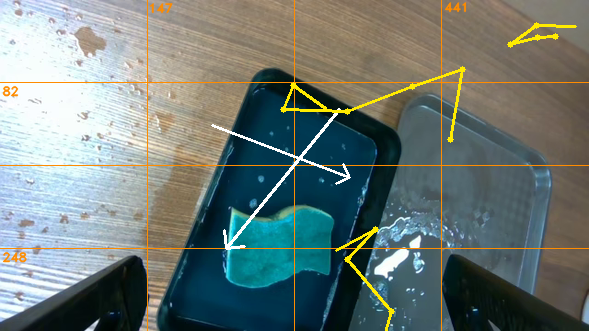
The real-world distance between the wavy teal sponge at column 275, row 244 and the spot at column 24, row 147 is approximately 24 cm.
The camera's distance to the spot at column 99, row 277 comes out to 8 cm.
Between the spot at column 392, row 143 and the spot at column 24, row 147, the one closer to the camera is the spot at column 24, row 147.
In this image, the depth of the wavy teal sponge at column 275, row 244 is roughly 29 cm.
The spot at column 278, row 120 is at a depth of 33 cm.
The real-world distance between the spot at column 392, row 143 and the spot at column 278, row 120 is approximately 13 cm.
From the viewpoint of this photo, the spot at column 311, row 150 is 35 cm away.
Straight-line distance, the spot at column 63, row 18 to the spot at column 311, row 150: 27 cm.
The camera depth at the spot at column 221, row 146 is 32 cm.
